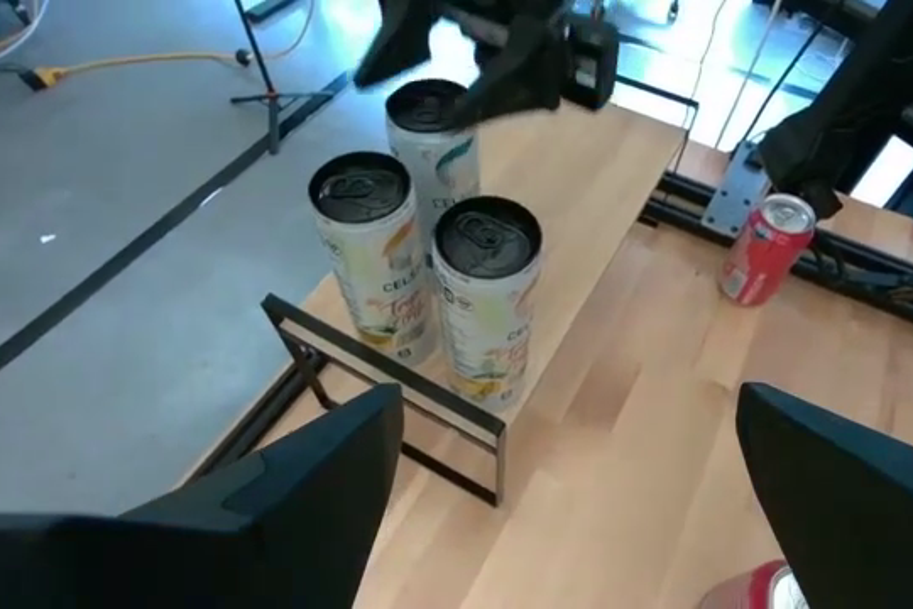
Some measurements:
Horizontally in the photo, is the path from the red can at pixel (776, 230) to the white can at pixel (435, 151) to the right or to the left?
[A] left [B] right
A
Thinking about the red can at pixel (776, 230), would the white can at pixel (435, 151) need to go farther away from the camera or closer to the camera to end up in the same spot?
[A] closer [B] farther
B
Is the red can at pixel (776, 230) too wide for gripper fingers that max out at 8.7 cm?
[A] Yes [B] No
B
